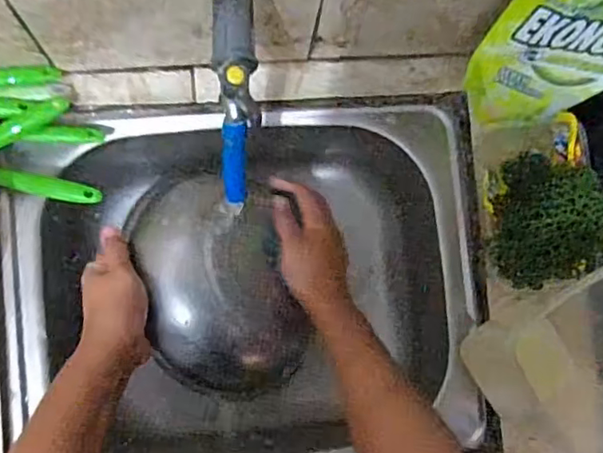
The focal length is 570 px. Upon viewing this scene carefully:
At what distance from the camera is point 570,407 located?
56.9 centimetres

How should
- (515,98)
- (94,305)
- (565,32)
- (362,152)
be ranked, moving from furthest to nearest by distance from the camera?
(362,152), (515,98), (565,32), (94,305)

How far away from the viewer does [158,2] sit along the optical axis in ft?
1.605

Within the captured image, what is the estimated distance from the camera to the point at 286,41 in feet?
1.879

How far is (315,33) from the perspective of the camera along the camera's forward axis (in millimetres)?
569

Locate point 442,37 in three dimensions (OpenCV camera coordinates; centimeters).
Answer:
(13.8, -18.0, 58.9)

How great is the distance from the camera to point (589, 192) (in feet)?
1.782

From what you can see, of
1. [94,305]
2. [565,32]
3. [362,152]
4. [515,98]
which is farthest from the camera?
[362,152]

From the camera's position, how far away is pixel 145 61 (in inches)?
23.11

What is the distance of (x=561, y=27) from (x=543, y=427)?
0.380 meters

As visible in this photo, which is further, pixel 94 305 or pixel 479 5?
pixel 479 5

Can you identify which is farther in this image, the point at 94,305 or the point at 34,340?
the point at 34,340

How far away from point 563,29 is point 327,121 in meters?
0.235

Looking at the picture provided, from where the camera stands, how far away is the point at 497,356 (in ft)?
1.920

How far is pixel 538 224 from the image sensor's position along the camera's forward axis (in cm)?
53.6

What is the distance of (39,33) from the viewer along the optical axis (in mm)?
511

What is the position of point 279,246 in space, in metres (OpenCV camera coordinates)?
(-0.022, 0.023, 0.557)

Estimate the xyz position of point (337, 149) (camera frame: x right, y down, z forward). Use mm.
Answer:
(43, -89, 715)

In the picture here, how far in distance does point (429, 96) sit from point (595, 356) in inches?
12.83

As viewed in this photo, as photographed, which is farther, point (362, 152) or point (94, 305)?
point (362, 152)

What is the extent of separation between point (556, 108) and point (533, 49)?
0.078 m

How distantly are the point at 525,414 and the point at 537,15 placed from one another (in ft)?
1.236

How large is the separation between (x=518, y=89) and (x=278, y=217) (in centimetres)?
26.4
